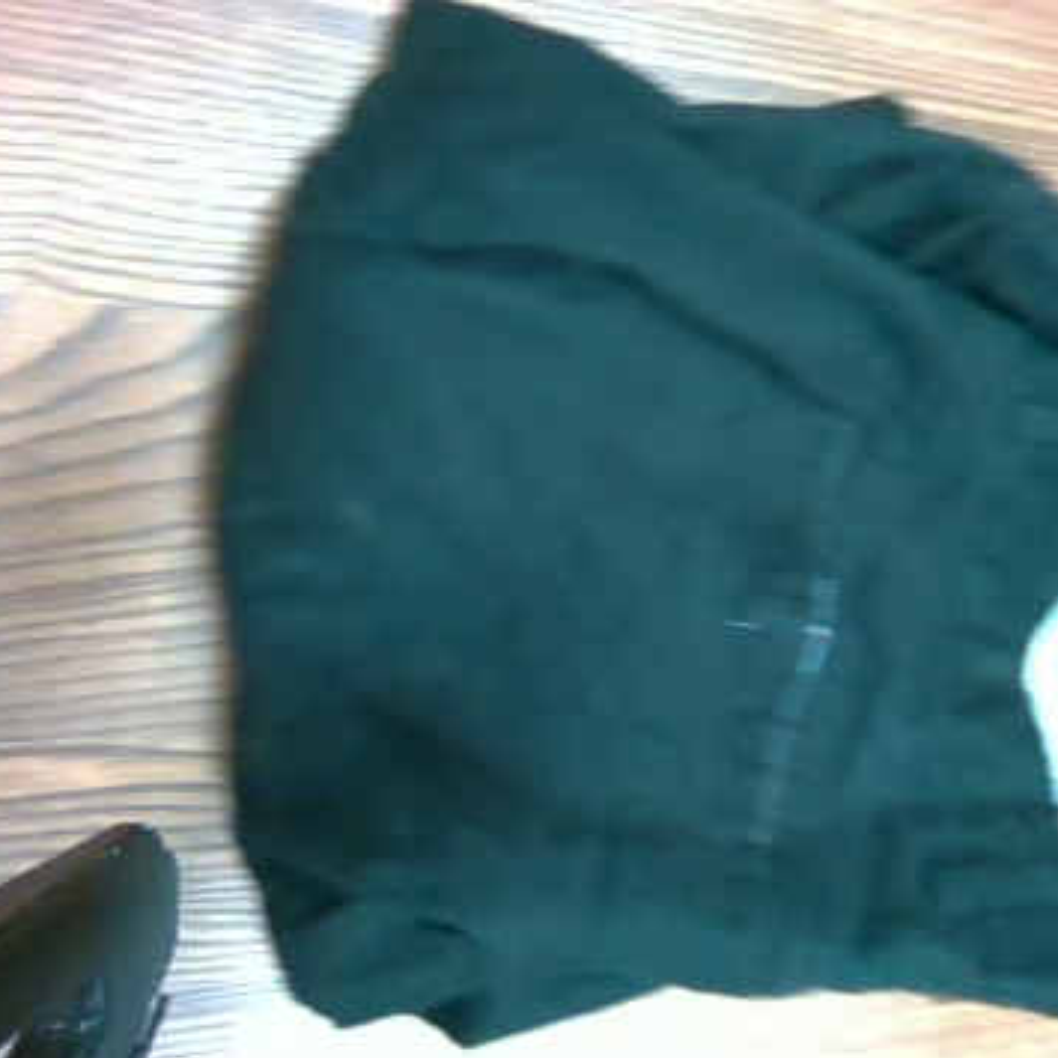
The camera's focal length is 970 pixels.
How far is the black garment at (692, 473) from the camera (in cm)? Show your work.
Physical size: about 28.3 cm
Endpoints: (596, 1005), (759, 107)
Size in the image = sqrt((759 - 596)^2 + (1005 - 107)^2) = 913 px
Distance = focal length * physical size / size in the image = 970 * 28.3 / 913 = 30.1 cm
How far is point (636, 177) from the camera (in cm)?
27.6
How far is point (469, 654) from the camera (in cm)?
26.9
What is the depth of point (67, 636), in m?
0.261
